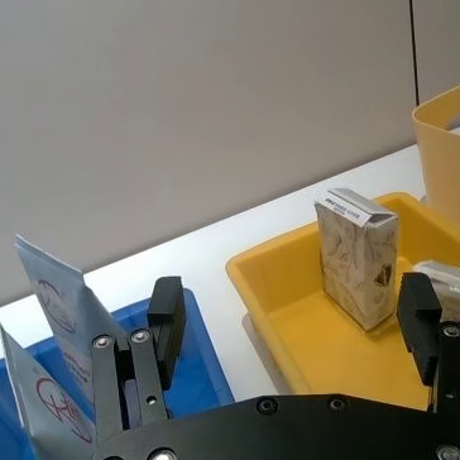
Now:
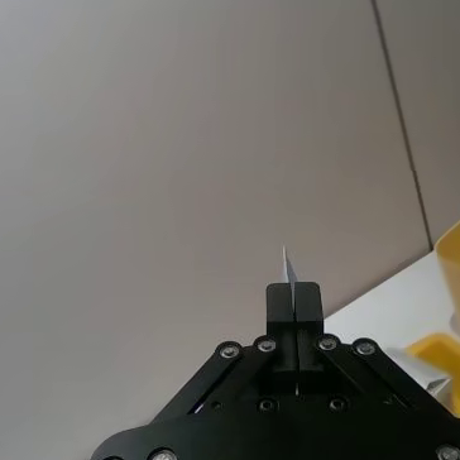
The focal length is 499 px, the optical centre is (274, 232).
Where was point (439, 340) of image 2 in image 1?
[399, 197]
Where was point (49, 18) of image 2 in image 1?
out of view
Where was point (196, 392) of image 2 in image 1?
on the gripper
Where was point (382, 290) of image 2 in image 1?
[361, 170]
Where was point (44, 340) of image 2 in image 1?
[12, 145]
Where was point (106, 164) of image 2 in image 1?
out of view
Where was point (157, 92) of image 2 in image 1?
out of view
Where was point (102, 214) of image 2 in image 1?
[80, 22]
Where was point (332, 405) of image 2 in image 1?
on the gripper
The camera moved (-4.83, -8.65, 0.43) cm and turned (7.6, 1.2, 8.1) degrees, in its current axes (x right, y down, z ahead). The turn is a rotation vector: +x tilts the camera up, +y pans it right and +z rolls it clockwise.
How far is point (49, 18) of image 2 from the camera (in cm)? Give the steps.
In image 1: out of view, so can't triangulate
Depth by eye: about 39.7 cm
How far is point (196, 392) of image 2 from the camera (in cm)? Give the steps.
In image 1: it moves with the camera, so can't triangulate
Depth by eye: about 13.8 cm
